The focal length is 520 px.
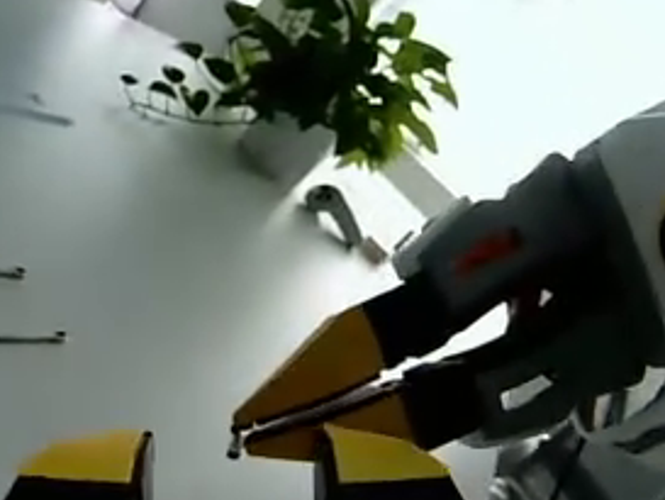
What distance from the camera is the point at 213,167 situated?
0.68m

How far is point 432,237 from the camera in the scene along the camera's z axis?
0.15m

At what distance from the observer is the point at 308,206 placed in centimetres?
86.0

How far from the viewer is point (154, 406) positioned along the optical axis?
282 millimetres

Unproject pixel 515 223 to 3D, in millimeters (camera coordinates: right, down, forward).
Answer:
(57, -7, 152)

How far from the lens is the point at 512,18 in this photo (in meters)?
2.33

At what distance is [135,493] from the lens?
0.254ft

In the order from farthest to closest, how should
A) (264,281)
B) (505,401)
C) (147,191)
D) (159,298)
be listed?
(264,281) > (147,191) > (159,298) > (505,401)

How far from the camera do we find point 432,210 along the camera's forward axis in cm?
247.6

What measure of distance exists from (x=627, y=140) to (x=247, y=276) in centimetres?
41.6

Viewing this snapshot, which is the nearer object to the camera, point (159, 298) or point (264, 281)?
point (159, 298)

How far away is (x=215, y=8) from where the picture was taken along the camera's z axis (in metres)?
1.62

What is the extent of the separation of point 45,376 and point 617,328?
25.9 cm

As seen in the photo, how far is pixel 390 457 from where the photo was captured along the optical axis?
99mm

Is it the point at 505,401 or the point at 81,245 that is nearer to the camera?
the point at 505,401

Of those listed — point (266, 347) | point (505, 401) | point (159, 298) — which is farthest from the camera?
point (266, 347)

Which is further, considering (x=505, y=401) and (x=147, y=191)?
(x=147, y=191)

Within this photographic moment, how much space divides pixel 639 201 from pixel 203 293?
35.4cm

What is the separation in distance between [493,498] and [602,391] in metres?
1.24

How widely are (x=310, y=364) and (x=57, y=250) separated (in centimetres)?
25.4

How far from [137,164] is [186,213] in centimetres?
7.9

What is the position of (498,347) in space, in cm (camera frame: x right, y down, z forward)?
(5.1, 3.0, 15.0)

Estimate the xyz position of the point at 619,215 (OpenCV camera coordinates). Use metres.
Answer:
(0.084, -0.008, 0.132)
